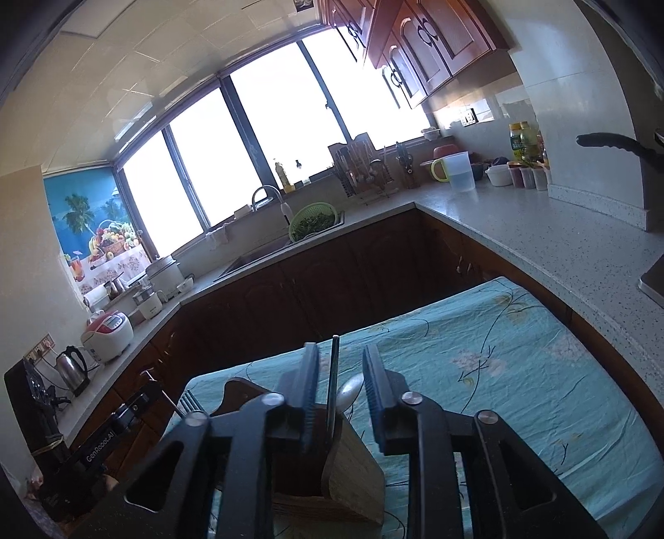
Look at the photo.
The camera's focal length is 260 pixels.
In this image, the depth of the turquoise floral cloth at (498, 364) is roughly 11.0 inches.
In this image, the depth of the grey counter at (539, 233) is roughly 15.8 inches.
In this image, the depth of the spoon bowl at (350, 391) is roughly 6.3 inches.
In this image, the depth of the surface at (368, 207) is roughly 52.8 inches.
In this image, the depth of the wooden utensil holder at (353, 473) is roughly 5.9 inches.
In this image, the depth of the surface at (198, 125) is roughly 60.7 inches.
